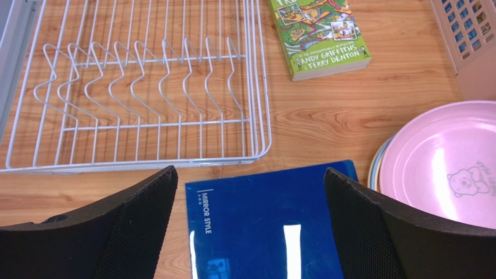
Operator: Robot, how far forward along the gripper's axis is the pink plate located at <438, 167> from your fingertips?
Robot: Roughly 118 millimeters.
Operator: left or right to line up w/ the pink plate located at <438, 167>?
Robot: Right.
